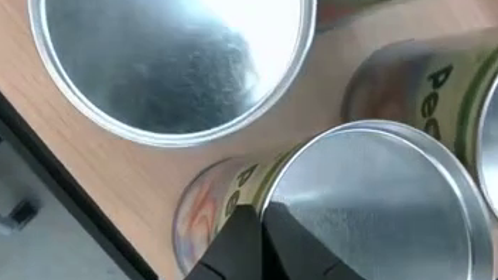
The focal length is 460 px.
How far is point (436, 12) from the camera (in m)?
0.26
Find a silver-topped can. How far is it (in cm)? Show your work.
Location: (173, 33)
Endpoints: (30, 19), (313, 19)
Size in pixels = 313 - 30 = 283 px
Actual size ≈ 7.4 cm
Depth = focal length × actual size / size in pixels = 460 × 7.4 / 283 = 12.0 cm
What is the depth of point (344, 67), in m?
0.22
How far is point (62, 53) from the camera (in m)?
0.12
